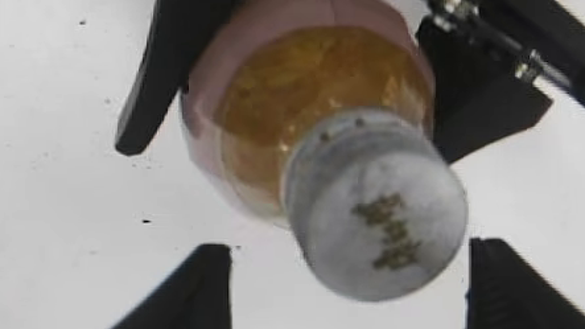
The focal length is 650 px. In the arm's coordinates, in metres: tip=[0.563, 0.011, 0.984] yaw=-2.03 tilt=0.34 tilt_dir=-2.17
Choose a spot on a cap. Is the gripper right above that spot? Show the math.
Cap: at (378, 213)
Spot straight below the gripper: (195, 16)
Gap right in the picture ≈ 0.000 m
Gap up in the picture ≈ 0.025 m (as if seen from straight overhead; perspective puts the point's pixel below the landing spot)
Picture right, in the arm's axes = (cos(yaw), sin(yaw)) = (cos(-2.03), sin(-2.03)) = (-0.443, -0.896)
Picture up, in the arm's axes = (-sin(yaw), cos(yaw)) = (0.896, -0.443)
Move = gap right × picture right + gap up × picture up = 0.000 × (-0.443, -0.896) + 0.025 × (0.896, -0.443) = (0.022, -0.011) m
New position = tip + move = (0.563, 0.011) + (0.022, -0.011) = (0.585, 0.000) m
Length of the move = √(0.022² + (-0.011)²) = 0.025 m
Lined up (within 0.02 m)? 0.025 ≥ 0.02, so no
